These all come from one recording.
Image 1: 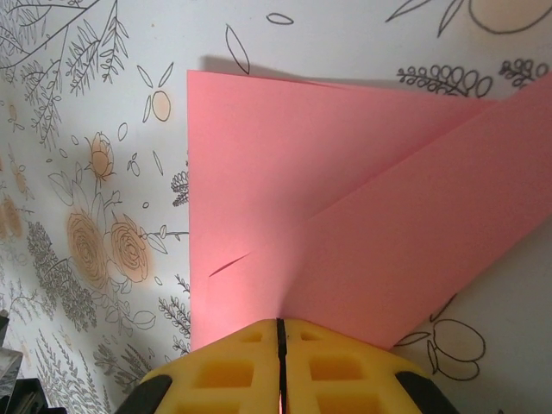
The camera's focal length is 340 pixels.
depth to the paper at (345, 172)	7.0 cm
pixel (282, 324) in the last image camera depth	8.4 cm
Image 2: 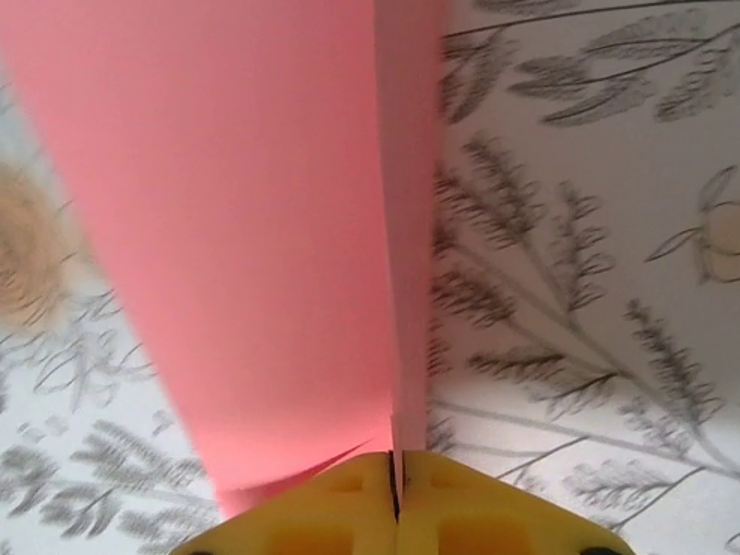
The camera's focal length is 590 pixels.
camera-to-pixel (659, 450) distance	10.6 cm
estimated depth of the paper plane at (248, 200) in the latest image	11.4 cm
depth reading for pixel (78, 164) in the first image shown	14.8 cm
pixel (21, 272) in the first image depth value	24.2 cm
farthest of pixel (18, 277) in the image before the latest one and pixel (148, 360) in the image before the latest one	pixel (18, 277) in the image before the latest one
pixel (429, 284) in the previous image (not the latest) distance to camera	6.6 cm
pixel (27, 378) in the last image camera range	15.5 cm
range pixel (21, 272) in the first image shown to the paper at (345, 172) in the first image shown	27.0 cm
